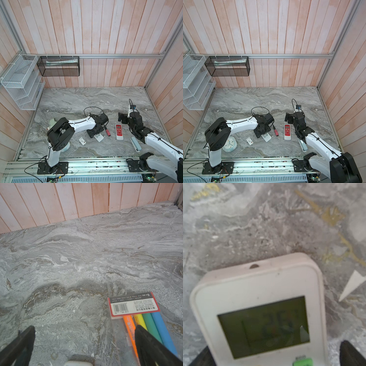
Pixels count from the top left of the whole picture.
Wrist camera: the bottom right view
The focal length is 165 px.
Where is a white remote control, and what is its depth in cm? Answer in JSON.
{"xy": [263, 329], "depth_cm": 7.5}
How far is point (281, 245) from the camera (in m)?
0.08
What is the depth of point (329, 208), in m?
0.07
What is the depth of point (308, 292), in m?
0.07
